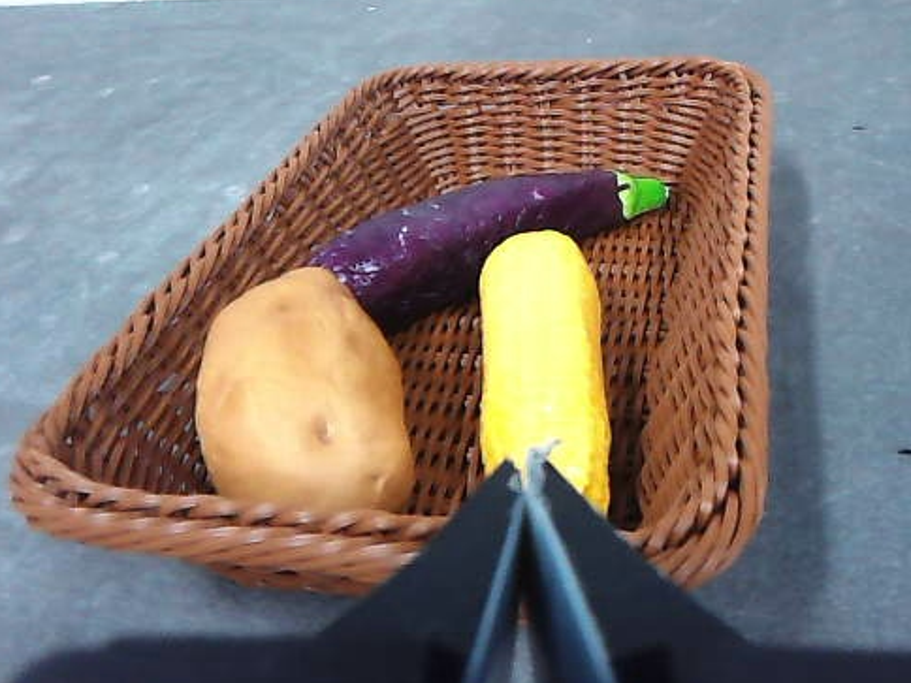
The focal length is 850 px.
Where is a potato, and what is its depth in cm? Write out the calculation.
Pixel: (298, 390)
Opposite edges: (199, 393), (402, 387)
Span in the image = √((402 − 199)² + (393 − 387)²) = 203 px
Real span ≈ 5.5 cm
Depth = focal length × real span ÷ span in the image = 850 × 5.5 ÷ 203 = 23.0 cm
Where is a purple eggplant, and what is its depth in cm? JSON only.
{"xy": [411, 264], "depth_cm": 30.5}
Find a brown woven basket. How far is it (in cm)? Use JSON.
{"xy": [691, 452], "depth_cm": 21.2}
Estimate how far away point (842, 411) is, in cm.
29.1
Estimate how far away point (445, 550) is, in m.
0.095
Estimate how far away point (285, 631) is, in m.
0.241
